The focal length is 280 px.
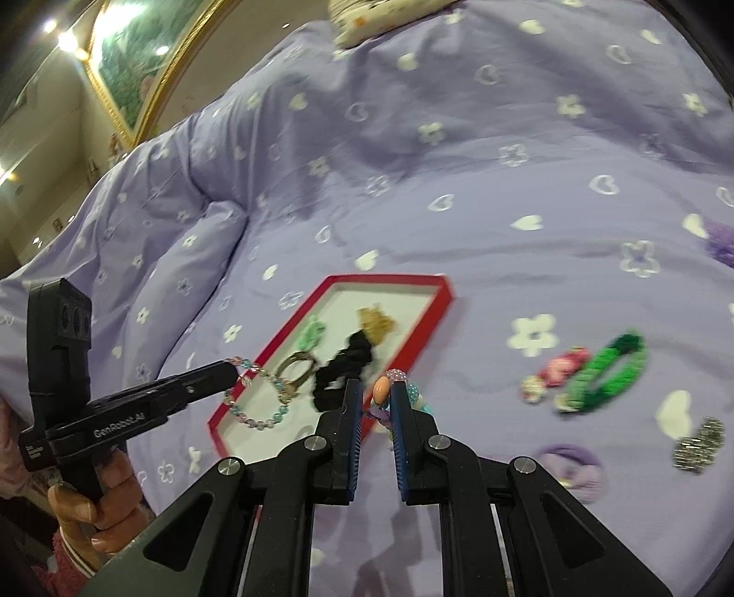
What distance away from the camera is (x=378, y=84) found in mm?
383

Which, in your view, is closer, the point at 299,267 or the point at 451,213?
the point at 451,213

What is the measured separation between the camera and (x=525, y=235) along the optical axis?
278 mm

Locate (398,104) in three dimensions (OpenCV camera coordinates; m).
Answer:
(0.045, -0.369, 0.393)

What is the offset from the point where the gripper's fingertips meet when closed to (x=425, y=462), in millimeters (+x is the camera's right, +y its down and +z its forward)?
(14, 6, -57)

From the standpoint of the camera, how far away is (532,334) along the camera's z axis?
21.3 centimetres

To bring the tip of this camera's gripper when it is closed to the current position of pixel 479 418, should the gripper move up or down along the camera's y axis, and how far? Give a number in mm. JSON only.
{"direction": "down", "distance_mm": 41}

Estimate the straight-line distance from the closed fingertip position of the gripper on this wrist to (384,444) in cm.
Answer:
10.8

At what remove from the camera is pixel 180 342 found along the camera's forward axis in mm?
590

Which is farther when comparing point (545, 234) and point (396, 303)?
point (396, 303)

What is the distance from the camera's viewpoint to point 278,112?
0.465 m

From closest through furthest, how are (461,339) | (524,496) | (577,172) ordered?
(524,496) → (461,339) → (577,172)

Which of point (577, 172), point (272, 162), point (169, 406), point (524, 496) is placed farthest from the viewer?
point (272, 162)

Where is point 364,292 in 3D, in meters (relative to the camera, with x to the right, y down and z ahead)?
(-0.011, -0.031, 0.389)

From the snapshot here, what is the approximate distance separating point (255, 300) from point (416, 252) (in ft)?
1.085

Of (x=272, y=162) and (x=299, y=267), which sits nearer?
(x=299, y=267)

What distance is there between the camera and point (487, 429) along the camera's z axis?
0.599 ft

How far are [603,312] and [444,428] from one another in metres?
0.168

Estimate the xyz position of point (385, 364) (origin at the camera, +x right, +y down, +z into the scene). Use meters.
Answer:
(0.012, 0.049, 0.277)

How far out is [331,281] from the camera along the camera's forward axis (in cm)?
43.1

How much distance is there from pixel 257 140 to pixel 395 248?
0.459m

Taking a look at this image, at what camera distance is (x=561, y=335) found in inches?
7.70

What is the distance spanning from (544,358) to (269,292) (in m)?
0.469

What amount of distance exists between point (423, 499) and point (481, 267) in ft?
0.895

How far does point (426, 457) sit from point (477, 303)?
8.70 inches

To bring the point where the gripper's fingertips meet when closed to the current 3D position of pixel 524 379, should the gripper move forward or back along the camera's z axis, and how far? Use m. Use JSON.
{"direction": "forward", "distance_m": 0.064}

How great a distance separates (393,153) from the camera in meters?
0.440
